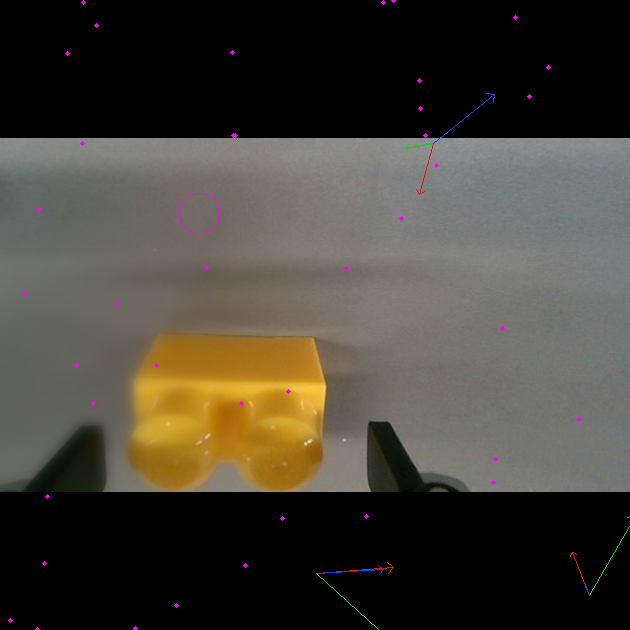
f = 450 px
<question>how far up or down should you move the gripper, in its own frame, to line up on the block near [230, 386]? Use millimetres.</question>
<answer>Roughly 23 mm up.</answer>
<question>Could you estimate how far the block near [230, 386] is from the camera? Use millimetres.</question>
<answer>It's about 149 mm away.</answer>
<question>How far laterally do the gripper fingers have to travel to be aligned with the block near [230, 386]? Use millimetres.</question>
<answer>Just about 2 mm left.</answer>
